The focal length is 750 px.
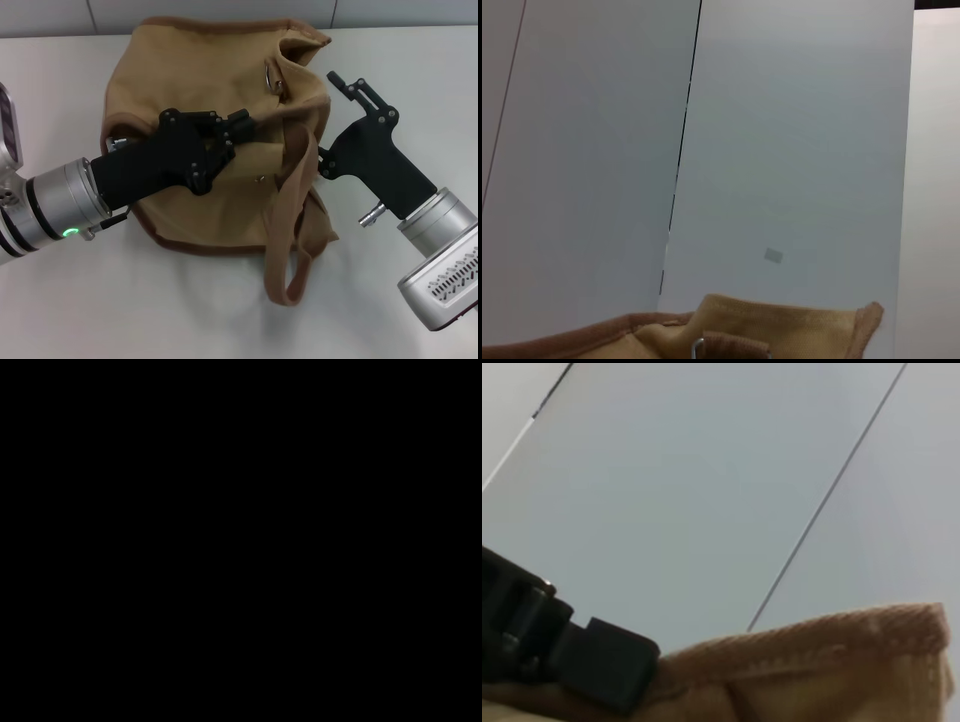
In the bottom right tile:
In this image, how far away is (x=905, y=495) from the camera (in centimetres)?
65.3

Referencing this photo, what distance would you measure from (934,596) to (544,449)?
1.560 feet

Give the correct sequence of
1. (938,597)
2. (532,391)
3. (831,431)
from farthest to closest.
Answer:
1. (532,391)
2. (831,431)
3. (938,597)

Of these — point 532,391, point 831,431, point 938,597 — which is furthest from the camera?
point 532,391

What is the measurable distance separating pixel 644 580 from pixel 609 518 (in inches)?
3.69

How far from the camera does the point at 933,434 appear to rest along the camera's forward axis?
2.205 ft

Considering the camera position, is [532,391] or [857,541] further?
[532,391]

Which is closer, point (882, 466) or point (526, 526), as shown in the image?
point (882, 466)

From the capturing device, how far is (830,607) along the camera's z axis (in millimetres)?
628

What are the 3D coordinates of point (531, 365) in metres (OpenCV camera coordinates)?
(-0.220, -0.203, 0.882)

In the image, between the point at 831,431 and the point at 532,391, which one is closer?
the point at 831,431

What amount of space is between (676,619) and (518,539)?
23.1cm

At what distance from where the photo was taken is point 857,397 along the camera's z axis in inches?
28.49

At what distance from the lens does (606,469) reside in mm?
808

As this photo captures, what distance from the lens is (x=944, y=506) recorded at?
24.96 inches

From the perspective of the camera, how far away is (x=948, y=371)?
699 mm

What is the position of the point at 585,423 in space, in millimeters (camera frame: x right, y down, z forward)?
(-152, -134, 855)

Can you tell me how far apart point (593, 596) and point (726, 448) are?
19.7 cm

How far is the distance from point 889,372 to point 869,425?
0.061 meters

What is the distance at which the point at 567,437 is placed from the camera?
33.75 inches

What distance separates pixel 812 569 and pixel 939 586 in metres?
0.107

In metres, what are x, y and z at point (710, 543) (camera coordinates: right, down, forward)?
(-0.010, 0.001, 0.707)

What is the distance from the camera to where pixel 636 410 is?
833 millimetres
